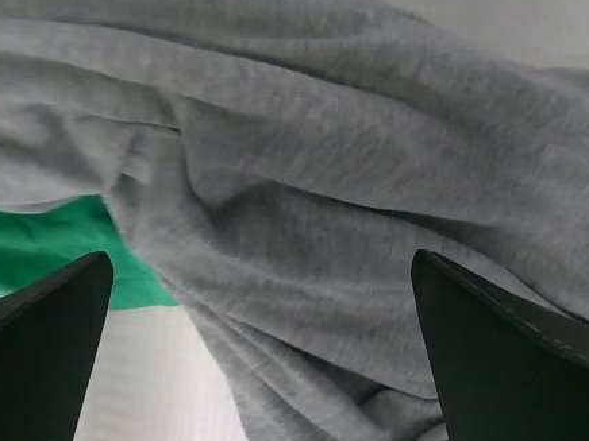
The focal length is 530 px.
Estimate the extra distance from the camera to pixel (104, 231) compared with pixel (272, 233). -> roughly 49 mm
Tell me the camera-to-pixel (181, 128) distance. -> roughly 142 mm
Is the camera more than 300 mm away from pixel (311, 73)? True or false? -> false
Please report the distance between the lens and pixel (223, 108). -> roughly 137 mm
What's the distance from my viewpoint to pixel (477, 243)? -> roughly 182 mm
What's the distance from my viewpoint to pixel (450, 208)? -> roughly 168 mm
